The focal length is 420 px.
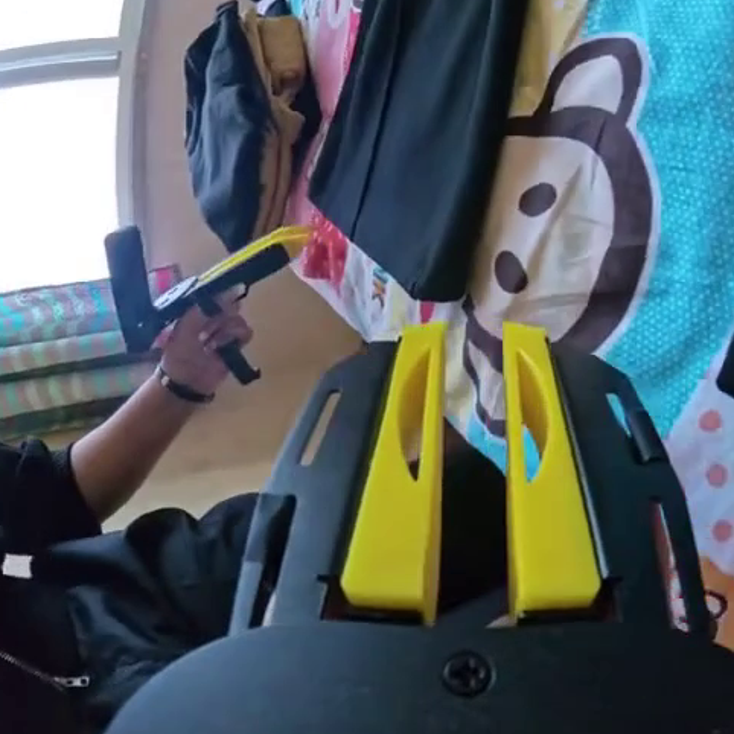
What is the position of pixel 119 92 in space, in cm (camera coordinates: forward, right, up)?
(110.0, -84.2, 83.5)

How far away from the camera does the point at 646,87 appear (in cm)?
12.3

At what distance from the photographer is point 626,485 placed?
0.220 ft

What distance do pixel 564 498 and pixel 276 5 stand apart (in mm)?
760

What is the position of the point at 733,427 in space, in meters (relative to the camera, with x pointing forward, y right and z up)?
(0.110, 0.124, -0.023)

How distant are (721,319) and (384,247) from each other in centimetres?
24.2

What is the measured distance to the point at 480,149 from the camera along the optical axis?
0.673ft

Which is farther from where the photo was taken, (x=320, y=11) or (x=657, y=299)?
(x=320, y=11)

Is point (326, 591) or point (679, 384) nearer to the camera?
point (326, 591)

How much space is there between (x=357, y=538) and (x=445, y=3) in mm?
300

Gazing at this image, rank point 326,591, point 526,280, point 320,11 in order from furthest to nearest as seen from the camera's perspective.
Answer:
point 320,11 → point 526,280 → point 326,591

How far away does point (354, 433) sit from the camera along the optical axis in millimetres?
89

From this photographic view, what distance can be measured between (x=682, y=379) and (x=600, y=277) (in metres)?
0.057

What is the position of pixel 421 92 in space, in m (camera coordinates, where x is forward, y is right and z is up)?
(0.252, 0.029, 0.185)

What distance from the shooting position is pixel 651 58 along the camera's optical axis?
11.7cm

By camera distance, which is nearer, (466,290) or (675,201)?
(675,201)

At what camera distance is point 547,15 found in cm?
15.6

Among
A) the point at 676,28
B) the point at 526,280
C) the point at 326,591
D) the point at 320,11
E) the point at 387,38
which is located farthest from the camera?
the point at 320,11

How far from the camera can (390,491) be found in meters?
0.077

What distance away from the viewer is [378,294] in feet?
1.163

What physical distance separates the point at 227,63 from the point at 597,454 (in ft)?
1.841

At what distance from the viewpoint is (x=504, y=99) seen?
192mm

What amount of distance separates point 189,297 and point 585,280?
35.7 cm
